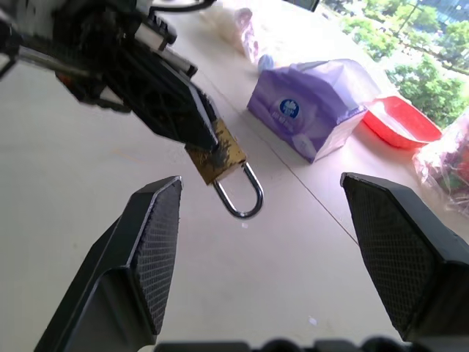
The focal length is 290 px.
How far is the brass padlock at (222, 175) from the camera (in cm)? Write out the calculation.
True size ≈ 2.3 cm
Edges: (210, 184), (245, 161)
Size in pixels = √((245 - 210)² + (184 - 161)²) = 42 px
Distance = focal length · true size / size in pixels = 290 · 2.3 / 42 = 15.9 cm
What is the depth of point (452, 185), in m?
0.35
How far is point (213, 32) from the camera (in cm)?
50.3
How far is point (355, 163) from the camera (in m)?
0.38
